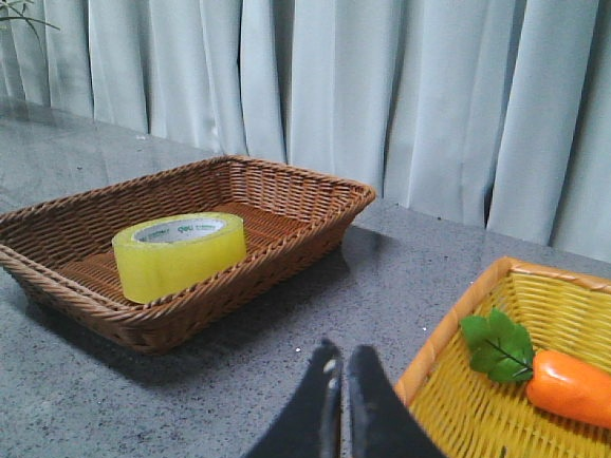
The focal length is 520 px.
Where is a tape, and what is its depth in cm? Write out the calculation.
Pixel: (167, 253)
Endpoints: (119, 271), (243, 229)
Size in pixels = √((243 - 119)² + (271 - 229)²) = 131 px
Physical size ≈ 10.7 cm
Depth = focal length · physical size / size in pixels = 520 · 10.7 / 131 = 42.5 cm
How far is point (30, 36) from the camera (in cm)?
115.3
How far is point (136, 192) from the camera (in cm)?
58.2
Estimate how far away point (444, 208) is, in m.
0.690
